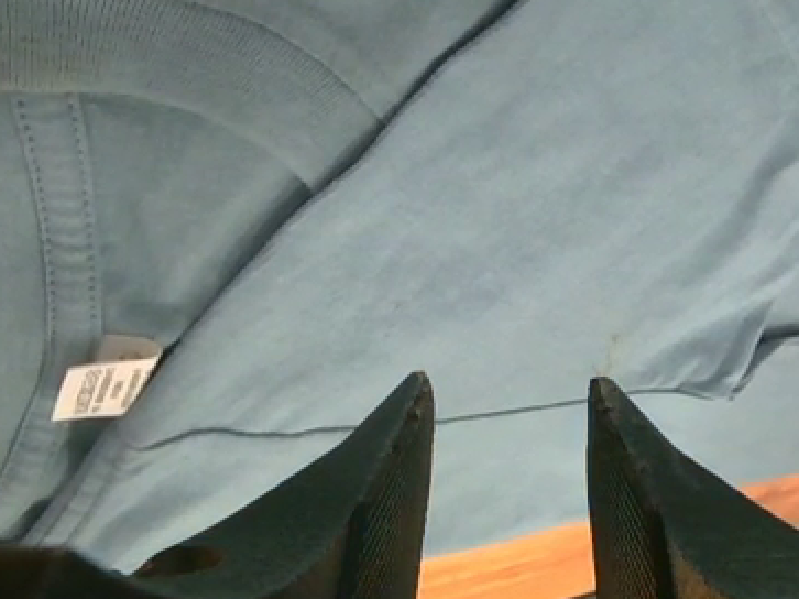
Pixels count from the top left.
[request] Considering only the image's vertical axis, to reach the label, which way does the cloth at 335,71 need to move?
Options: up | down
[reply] down
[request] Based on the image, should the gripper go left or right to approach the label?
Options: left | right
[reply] left
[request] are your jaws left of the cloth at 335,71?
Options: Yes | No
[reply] No
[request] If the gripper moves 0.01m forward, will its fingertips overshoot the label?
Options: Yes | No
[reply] No
